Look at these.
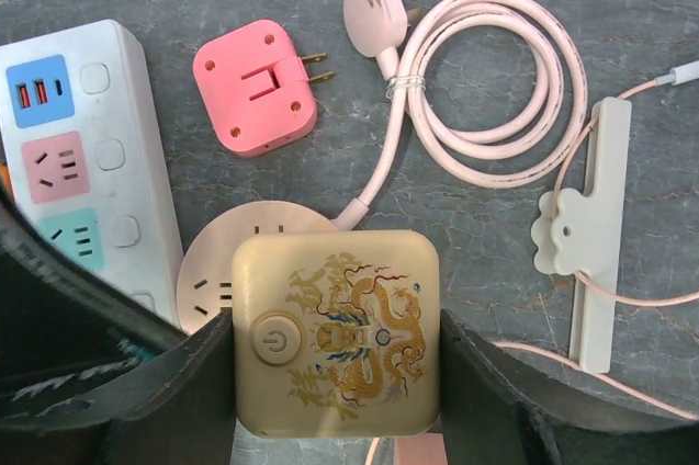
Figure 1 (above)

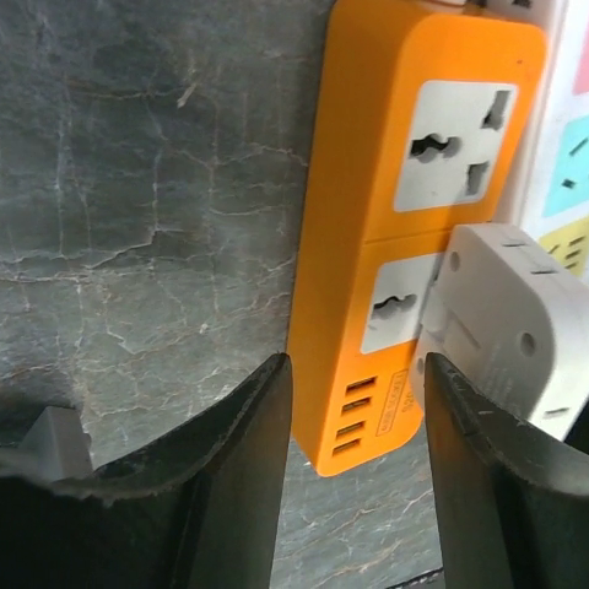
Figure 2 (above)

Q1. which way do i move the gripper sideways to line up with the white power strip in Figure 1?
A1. left

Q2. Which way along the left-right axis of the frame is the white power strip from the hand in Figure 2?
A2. right

